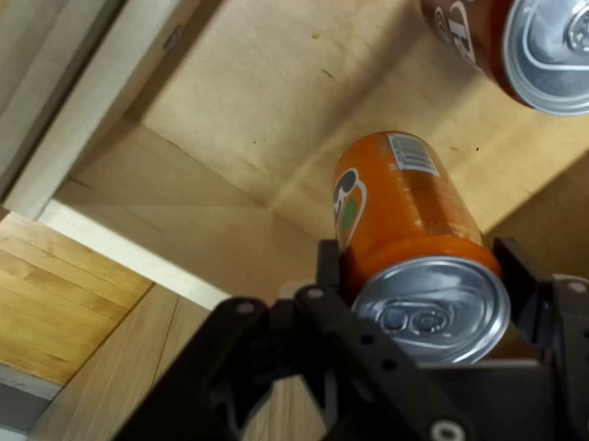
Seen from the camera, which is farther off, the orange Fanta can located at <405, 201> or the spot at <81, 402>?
spot at <81, 402>
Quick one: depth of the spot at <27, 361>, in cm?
140.0
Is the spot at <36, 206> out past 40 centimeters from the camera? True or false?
false
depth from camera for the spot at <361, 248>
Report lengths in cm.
14.9
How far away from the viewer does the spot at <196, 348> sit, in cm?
10.2
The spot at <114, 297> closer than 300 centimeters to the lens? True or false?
true
